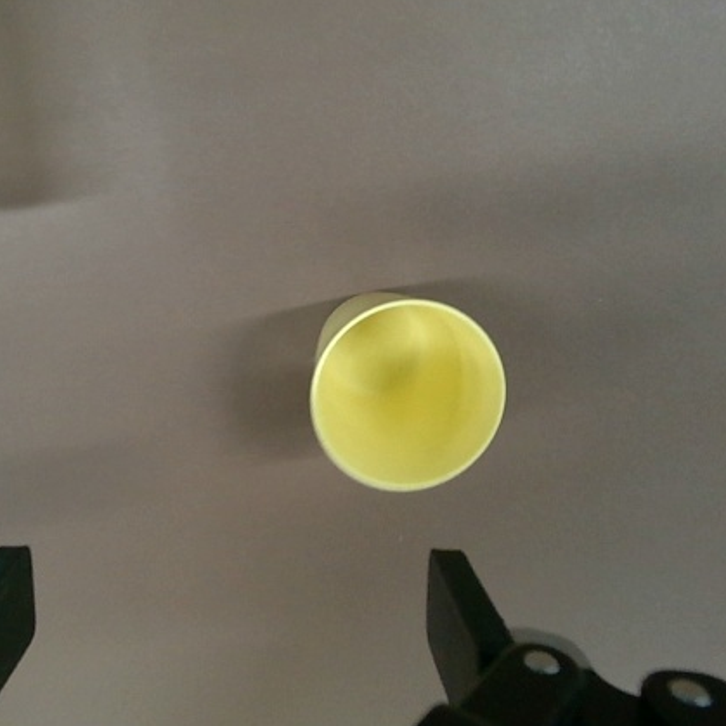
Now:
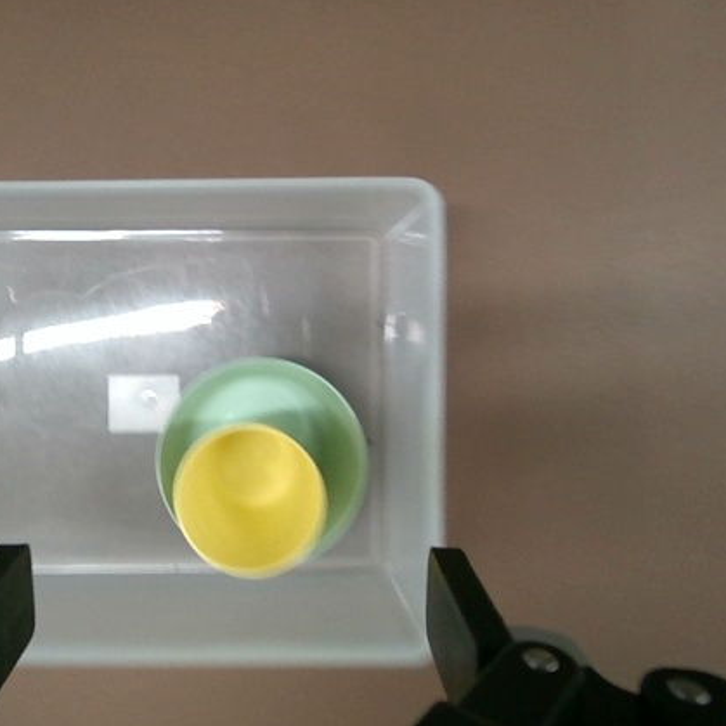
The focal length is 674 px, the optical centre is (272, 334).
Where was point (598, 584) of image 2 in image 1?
[268, 169]
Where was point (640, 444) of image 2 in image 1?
out of view
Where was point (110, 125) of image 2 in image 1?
out of view
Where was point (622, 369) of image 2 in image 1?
out of view
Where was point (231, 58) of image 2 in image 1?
out of view
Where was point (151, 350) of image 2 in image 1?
out of view
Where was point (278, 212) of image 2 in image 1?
out of view
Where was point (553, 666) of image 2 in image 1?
on the gripper
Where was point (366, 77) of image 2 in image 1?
out of view
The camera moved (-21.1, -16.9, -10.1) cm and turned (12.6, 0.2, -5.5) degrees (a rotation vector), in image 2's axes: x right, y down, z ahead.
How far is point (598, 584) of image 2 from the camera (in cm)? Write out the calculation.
Match in image 1: (268, 169)
Lens distortion: small
Corrected for the turn = (268, 169) rotated by (-12.6, -0.2, 5.5) degrees = (274, 320)
Disparity in x = 274 - 598 = -324 px
Pixels from centre = 274 - 272 = 2 px
Depth = (focal length * move right - pixels from centre * move ahead) / disparity = (674 * (-21.1) - 2 * (-10.1)) / (-324) = (-14221.4 - (-20.2)) / (-324) = -14201.2 / (-324) = 43.8 cm
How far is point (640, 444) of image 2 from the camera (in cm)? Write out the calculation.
Match in image 1: out of view, so can't triangulate
Depth by eye ≈ 43.1 cm
